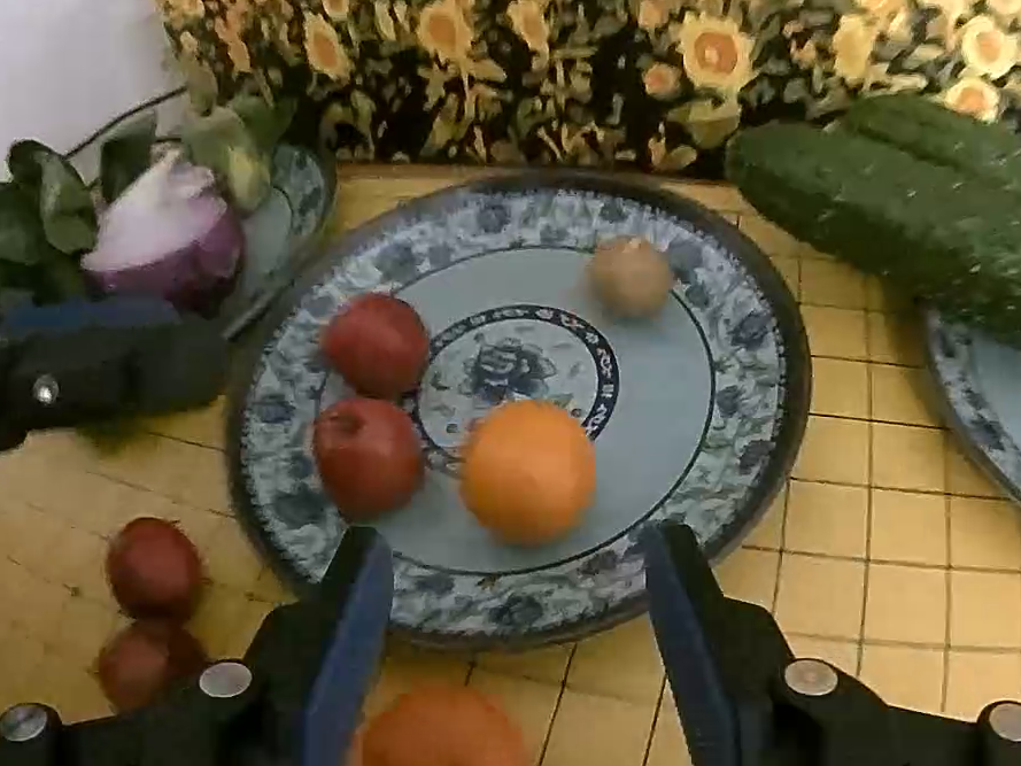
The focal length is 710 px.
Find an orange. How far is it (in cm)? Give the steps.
Pixel: (531, 470)
Edges: (527, 401), (527, 544)
Size in pixels = 544 - 401 = 143 px
True size: about 3.5 cm
Distance from the camera = focal length * true size / size in pixels = 710 * 3.5 / 143 = 17.4 cm
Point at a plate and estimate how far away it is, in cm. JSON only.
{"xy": [690, 402], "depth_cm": 20.0}
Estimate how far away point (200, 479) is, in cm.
22.1
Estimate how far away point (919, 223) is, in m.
0.171
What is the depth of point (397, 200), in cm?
30.3
